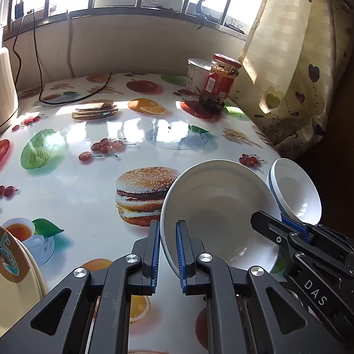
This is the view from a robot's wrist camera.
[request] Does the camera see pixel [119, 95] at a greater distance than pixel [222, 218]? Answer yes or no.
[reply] Yes.
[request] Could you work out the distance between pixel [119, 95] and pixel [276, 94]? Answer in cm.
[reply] 45.1 cm.
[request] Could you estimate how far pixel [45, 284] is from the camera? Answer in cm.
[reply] 10.4 cm.
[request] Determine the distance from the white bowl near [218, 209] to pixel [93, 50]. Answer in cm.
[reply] 53.2 cm.
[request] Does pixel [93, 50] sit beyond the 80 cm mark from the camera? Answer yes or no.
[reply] No.
